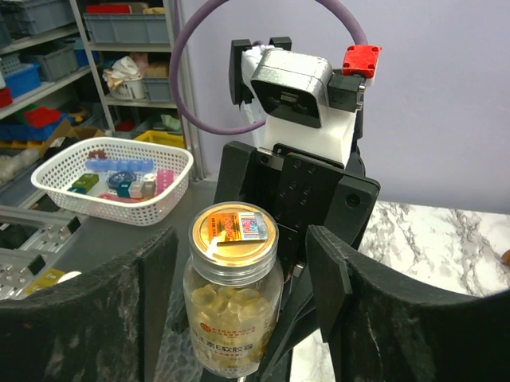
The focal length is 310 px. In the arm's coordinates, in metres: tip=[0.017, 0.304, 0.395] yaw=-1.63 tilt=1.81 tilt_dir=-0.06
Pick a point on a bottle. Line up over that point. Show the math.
Bottle: pixel (233, 294)
Where the gripper would land: (242, 230)
Offset right in the picture ≈ -0.003 m
Offset up in the picture ≈ -0.026 m
Picture right, in the arm's axes = (cos(yaw), sin(yaw)) = (cos(-1.63), sin(-1.63)) = (-0.059, -0.998)
Picture up, in the arm's axes = (-sin(yaw), cos(yaw)) = (0.998, -0.059)
Move = offset right · picture right + offset up · picture up = -0.003 · (-0.059, -0.998) + (-0.026) · (0.998, -0.059) = (-0.026, 0.005) m
New position = tip + move = (0.017, 0.304) + (-0.026, 0.005) = (-0.009, 0.309) m
Distance to move = √((-0.026)² + 0.005²) = 0.026 m
Lined up already (within 0.02 m)? 0.026 ≥ 0.02, so no
